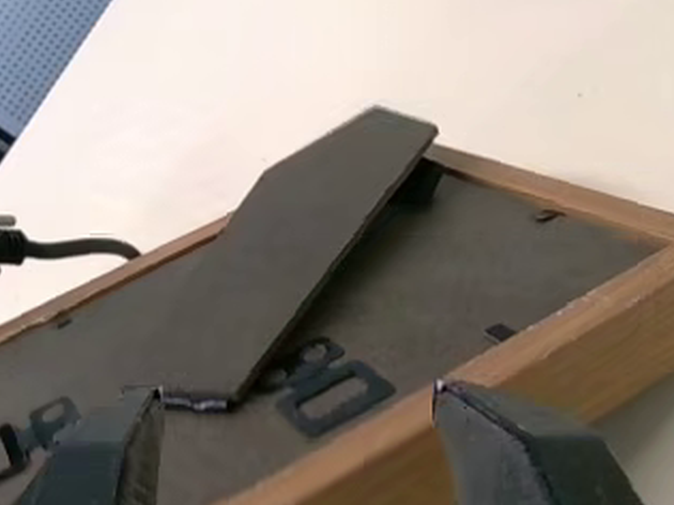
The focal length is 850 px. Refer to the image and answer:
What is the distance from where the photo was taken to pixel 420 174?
23.8cm

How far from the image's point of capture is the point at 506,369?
6.28 inches

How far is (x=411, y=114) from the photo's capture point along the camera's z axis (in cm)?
29.5

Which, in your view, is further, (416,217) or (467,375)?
(416,217)

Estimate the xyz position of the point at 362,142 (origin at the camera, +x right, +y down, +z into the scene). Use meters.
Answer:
(0.007, -0.031, 0.248)

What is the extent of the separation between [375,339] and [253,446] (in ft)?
0.124

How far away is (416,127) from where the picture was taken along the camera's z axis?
0.241 metres

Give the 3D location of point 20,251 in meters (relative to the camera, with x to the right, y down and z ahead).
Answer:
(-0.107, -0.001, 0.276)

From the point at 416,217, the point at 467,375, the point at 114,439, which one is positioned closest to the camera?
the point at 114,439

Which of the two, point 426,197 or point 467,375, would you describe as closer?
point 467,375

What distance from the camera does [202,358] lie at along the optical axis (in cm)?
19.1

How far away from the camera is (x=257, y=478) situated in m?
0.147

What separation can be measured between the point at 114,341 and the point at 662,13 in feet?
0.554

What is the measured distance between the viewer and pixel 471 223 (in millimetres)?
210

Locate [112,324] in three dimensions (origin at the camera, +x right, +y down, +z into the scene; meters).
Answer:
(-0.062, 0.020, 0.229)

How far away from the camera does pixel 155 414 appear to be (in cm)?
9.4

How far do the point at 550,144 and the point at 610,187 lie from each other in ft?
0.093

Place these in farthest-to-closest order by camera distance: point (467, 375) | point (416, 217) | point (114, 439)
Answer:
point (416, 217) > point (467, 375) > point (114, 439)

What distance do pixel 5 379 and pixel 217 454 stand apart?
0.290 ft

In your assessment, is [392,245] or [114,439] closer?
[114,439]

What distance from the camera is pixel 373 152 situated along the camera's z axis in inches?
9.45

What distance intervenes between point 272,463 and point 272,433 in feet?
0.034

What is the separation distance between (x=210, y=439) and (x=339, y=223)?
0.237 feet
